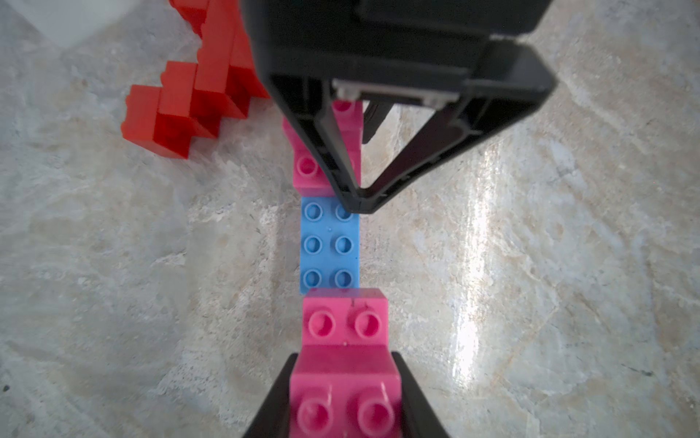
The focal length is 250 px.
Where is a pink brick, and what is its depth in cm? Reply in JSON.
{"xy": [346, 380], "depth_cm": 7.1}
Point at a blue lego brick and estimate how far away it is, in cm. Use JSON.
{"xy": [329, 260], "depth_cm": 12.6}
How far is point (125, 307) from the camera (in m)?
0.169
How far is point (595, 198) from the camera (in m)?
0.165
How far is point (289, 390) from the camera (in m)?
0.073
